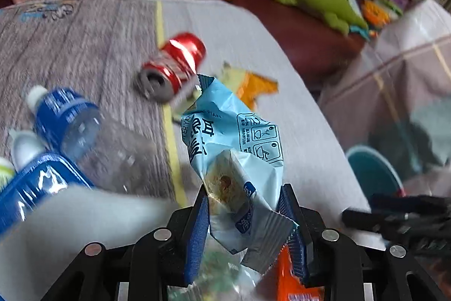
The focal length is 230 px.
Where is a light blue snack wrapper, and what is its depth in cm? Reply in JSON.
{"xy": [235, 150], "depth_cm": 11.2}
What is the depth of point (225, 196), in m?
0.110
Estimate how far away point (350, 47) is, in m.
0.847
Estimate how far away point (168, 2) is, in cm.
42.1
